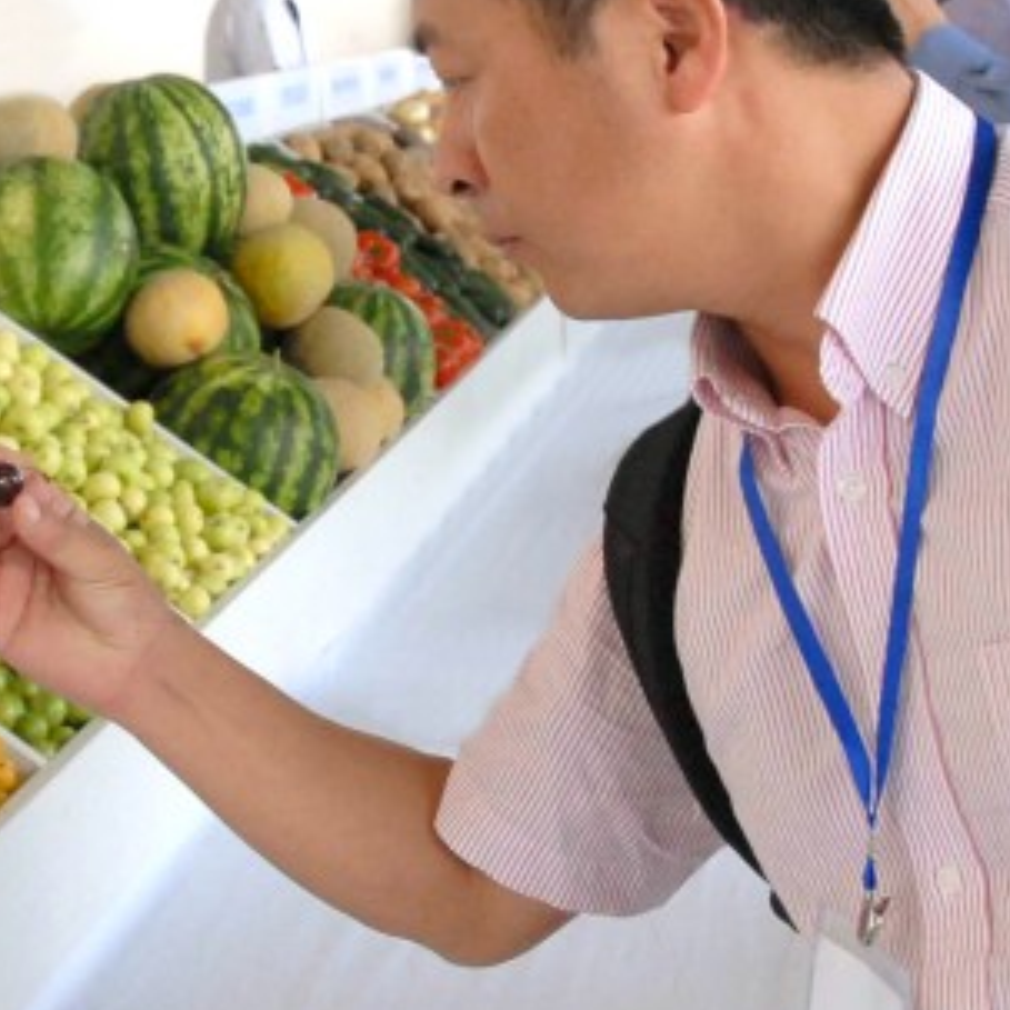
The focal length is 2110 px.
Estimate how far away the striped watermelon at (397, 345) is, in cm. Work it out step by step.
Endpoints: (342, 282), (431, 402)
Physical size: about 29.0 cm
Size in the image = sqrt((431 - 342)^2 + (402 - 282)^2) = 149 px
Distance = focal length * physical size / size in the image = 2110 * 29.0 / 149 = 410.7 cm
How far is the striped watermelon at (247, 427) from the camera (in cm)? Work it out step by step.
Endpoints: (177, 372), (337, 486)
Physical size: about 30.5 cm
Size in the image = sqrt((337 - 177)^2 + (486 - 372)^2) = 196 px
Distance = focal length * physical size / size in the image = 2110 * 30.5 / 196 = 328.3 cm
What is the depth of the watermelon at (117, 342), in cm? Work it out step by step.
Endpoints: (217, 266), (127, 399)
Physical size: about 27.8 cm
Size in the image = sqrt((217 - 127)^2 + (399 - 266)^2) = 161 px
Distance = focal length * physical size / size in the image = 2110 * 27.8 / 161 = 364.3 cm
